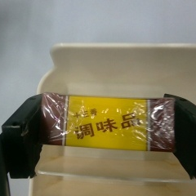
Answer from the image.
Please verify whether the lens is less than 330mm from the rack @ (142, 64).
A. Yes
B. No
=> A. Yes
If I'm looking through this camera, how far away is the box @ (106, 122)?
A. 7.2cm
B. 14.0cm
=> A. 7.2cm
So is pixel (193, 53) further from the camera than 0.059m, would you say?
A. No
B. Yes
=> B. Yes
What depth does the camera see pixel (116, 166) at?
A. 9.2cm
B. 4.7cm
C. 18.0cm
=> C. 18.0cm
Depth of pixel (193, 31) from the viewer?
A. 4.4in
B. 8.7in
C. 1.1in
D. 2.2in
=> B. 8.7in
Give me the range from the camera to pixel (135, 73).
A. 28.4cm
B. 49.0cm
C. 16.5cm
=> C. 16.5cm
